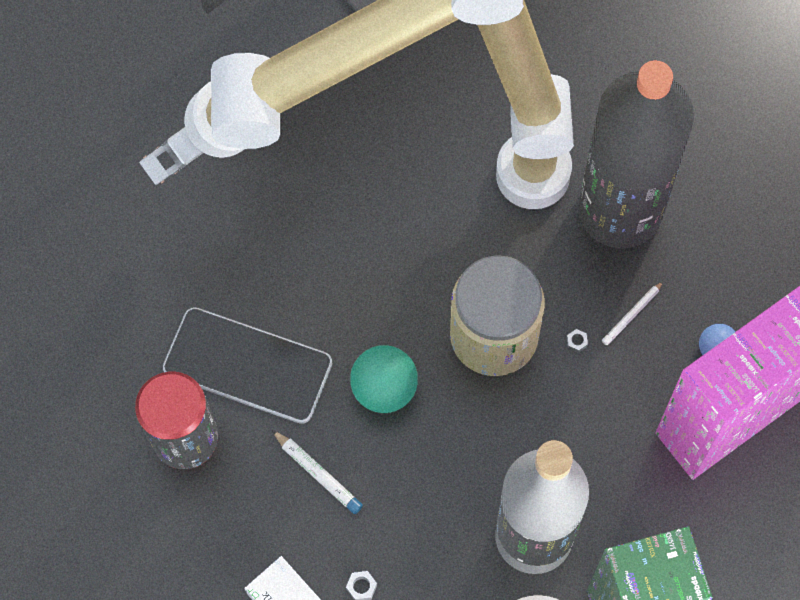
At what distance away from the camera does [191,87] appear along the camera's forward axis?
6.567 feet

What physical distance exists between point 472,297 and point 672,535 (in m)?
0.308

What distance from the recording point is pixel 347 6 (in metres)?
2.031

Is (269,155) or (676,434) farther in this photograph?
(269,155)

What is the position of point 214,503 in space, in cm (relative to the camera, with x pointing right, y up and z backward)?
(-18.2, -20.0, -185.2)

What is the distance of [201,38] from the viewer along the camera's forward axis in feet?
6.629

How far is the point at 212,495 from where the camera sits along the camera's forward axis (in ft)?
6.086

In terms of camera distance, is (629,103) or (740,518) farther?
(740,518)

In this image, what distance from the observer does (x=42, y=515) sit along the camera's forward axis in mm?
1850

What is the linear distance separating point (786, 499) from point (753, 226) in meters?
0.288

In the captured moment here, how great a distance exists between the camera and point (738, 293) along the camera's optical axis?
1918 millimetres

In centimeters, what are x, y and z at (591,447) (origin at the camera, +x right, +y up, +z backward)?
(19.0, -14.6, -186.6)

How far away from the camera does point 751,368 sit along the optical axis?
1.667 meters

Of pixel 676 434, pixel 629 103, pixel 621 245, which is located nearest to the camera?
pixel 629 103

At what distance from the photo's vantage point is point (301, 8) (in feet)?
6.663

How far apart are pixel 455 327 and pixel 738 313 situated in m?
0.303

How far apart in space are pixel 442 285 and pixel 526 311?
0.161 metres
